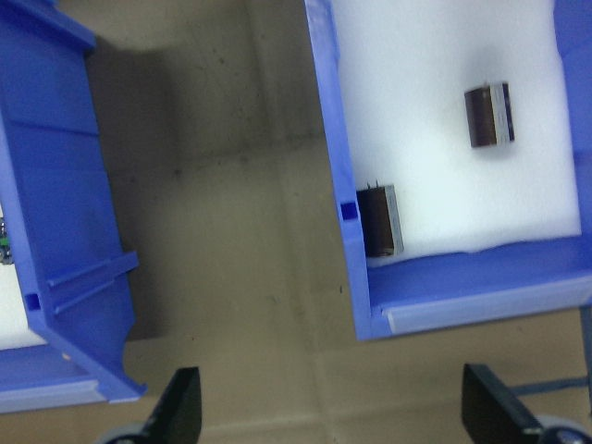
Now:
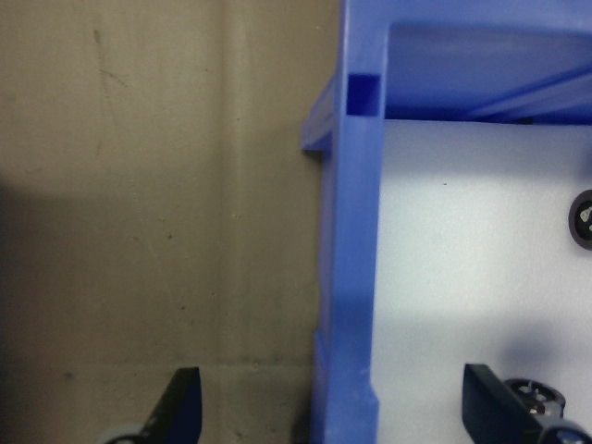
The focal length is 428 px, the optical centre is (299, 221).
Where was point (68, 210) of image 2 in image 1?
[155, 59]
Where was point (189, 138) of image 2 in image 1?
out of view
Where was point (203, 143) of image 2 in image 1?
out of view
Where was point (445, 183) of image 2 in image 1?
out of view
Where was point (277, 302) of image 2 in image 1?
[300, 90]
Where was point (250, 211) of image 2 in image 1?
[268, 31]
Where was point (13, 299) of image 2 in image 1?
[132, 125]
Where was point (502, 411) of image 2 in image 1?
on the gripper
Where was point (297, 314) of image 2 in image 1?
[315, 97]
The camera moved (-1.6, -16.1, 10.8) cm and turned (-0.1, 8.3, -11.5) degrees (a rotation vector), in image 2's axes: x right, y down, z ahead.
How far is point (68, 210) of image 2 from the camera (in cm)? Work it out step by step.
In image 1: (155, 59)
Lens distortion: small
Corrected for the turn = (155, 59) rotated by (0.1, -8.3, 11.5) degrees = (121, 16)
Parallax in y = 16 - 210 = -194 px
Pixels from centre = 16 - 221 = -205 px
Depth = (focal length × move down - pixels from centre × move ahead) / parallax = (428 × (-16.1) - (-205) × 10.8) / (-194) = (-6890.8 - (-2214)) / (-194) = -4676.8 / (-194) = 24.1 cm
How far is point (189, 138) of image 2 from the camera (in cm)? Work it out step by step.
In image 1: out of view, so can't triangulate
Depth by eye ≈ 23.8 cm
